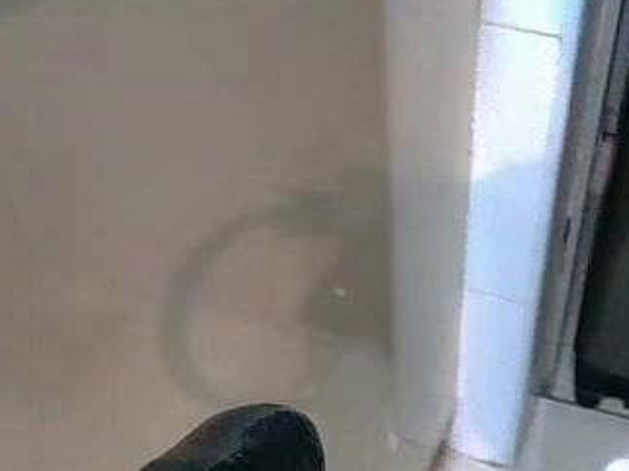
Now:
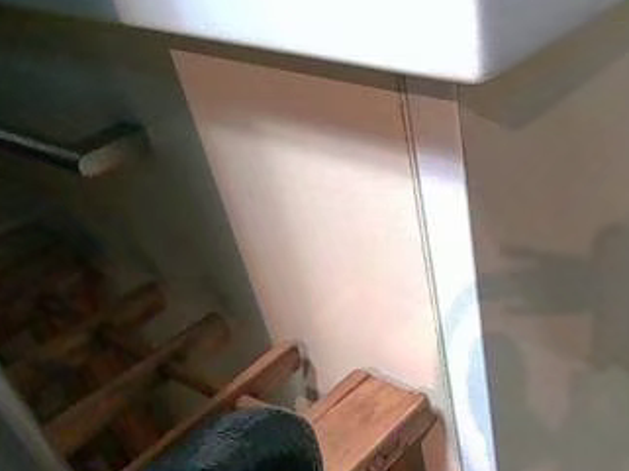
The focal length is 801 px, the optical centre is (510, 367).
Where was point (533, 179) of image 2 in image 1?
out of view
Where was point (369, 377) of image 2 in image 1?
out of view
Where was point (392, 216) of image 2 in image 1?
out of view
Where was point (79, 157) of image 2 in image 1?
out of view
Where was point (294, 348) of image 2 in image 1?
out of view
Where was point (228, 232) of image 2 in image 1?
out of view
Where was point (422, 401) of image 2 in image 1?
out of view
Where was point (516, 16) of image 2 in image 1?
out of view
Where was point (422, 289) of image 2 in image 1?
out of view
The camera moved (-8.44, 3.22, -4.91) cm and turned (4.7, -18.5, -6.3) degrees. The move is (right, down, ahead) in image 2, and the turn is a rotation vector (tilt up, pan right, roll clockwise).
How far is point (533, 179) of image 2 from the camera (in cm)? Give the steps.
In image 1: out of view, so can't triangulate
Depth by eye ≈ 26.9 cm
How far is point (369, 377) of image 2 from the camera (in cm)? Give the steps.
In image 1: out of view, so can't triangulate
Depth by eye ≈ 34.1 cm
